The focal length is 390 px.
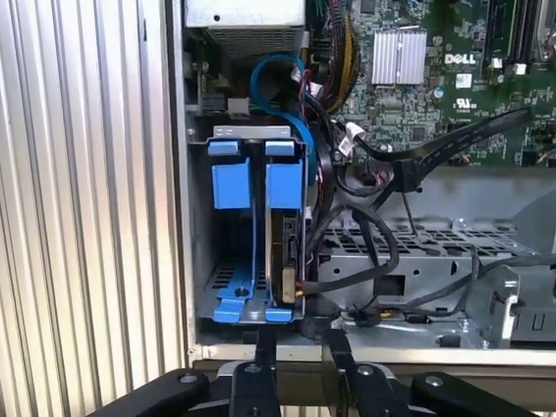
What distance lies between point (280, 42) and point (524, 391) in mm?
258

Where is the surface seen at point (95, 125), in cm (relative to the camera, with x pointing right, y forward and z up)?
(-17.7, 37.4, 8.1)

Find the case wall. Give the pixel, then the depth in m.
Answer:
(229, 352), 0.236 m

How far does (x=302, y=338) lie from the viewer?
0.810 ft

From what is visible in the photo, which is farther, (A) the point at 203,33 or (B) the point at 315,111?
(B) the point at 315,111

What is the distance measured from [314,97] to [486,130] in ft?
0.56

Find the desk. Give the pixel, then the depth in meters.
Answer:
[72, 180], 0.383 meters

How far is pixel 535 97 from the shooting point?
34.6 centimetres

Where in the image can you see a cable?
[318,290]

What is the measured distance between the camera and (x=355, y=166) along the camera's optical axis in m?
0.36

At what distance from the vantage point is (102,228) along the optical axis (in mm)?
391

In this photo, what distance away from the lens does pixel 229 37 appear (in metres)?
0.22

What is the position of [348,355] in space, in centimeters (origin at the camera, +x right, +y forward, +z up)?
(2.3, 12.9, -4.9)

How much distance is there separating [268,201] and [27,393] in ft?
1.34

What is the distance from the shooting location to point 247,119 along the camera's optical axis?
285 millimetres

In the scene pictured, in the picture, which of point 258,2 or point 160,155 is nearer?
point 258,2

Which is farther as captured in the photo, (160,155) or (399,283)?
(160,155)

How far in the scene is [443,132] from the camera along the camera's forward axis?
1.159 feet

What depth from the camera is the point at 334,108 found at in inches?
11.68

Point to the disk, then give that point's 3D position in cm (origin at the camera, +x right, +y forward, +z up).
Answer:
[286,184], at (0.5, 22.8, 1.4)

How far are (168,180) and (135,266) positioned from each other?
9.9 cm
